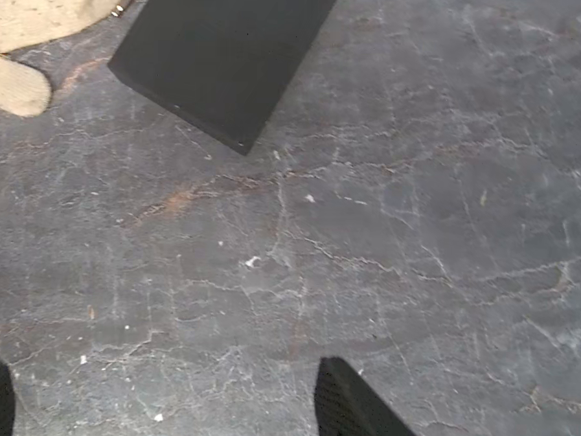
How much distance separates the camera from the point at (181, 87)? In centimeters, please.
24.1 cm
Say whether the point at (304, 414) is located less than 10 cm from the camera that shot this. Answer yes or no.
no
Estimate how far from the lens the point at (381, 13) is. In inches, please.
10.9 in
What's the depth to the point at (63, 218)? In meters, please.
0.257 m
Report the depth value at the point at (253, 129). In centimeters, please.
24.2 cm
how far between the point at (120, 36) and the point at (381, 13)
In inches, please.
6.6 in
